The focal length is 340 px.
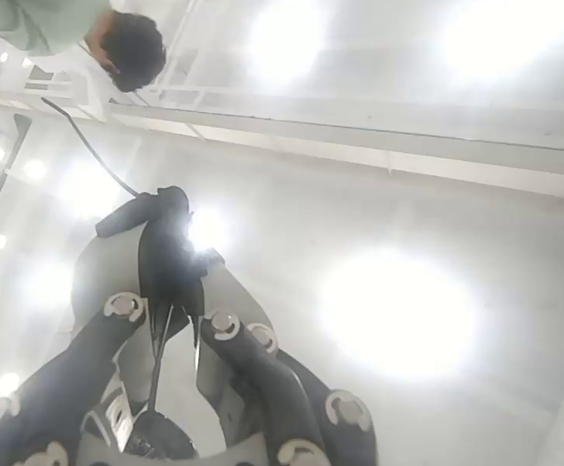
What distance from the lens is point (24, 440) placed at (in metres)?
0.053

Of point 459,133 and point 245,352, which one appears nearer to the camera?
point 245,352

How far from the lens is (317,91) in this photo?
4.718m

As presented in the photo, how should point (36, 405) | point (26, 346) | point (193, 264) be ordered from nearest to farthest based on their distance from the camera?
point (36, 405) < point (193, 264) < point (26, 346)

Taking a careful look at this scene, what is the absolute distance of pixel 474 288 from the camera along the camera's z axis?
4959 millimetres

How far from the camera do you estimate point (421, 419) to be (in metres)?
4.833

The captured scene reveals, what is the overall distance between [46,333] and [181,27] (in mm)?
5202

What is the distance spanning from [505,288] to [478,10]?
10.011 feet

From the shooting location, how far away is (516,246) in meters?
4.973

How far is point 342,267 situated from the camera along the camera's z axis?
5068mm

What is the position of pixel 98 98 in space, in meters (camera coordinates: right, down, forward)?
(-3.124, -2.335, 5.310)

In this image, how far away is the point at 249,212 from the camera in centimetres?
522.6

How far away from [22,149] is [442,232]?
6377 millimetres

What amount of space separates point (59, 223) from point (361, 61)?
4.710 meters

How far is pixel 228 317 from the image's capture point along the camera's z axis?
9.2 centimetres

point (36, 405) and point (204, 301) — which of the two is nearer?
point (36, 405)

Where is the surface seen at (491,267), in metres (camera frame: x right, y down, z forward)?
(2.298, 0.407, 4.970)
